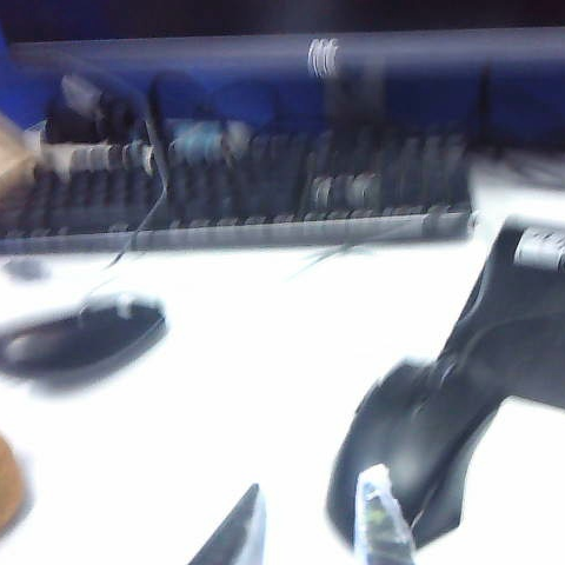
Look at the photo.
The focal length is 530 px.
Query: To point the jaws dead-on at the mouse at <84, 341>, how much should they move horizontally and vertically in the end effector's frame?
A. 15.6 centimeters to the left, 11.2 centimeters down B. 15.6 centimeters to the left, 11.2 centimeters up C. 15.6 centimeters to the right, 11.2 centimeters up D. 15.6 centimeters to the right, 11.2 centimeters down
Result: A.
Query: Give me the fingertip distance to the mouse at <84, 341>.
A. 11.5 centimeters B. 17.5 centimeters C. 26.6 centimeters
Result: C.
